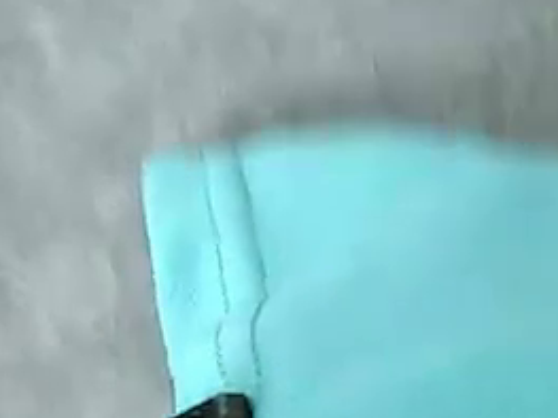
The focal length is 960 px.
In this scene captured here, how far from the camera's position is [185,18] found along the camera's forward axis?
0.222 meters

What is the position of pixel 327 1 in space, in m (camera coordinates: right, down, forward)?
(0.011, -0.046, 0.219)

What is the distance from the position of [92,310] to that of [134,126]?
0.044 meters

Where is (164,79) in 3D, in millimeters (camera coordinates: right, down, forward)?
(-26, -29, 223)

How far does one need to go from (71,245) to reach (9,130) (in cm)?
3.0

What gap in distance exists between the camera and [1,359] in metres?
0.229

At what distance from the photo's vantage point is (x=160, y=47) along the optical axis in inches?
8.79

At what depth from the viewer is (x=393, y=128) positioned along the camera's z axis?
0.217m

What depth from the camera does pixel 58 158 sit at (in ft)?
0.742

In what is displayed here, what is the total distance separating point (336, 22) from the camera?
218 millimetres

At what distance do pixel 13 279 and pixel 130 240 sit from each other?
30 millimetres

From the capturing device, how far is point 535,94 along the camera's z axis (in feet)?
0.702

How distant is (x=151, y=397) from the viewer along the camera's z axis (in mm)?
225
